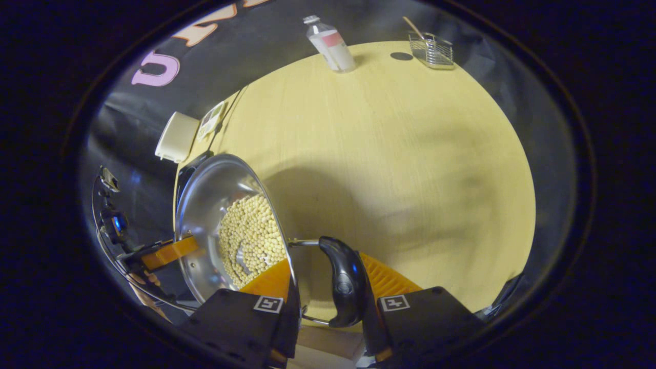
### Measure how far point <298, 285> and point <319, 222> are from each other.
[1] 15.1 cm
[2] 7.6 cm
1

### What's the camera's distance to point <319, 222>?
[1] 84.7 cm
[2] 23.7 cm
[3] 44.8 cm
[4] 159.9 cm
2

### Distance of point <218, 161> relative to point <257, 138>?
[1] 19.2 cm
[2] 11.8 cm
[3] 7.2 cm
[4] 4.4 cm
1

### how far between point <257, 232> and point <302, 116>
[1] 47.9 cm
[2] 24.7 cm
2

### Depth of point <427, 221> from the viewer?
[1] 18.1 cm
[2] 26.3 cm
1

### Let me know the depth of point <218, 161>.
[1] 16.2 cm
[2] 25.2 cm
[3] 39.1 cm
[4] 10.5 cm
1

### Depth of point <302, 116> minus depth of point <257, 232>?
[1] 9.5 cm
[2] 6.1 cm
1

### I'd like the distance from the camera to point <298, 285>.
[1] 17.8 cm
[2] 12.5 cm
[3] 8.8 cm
3

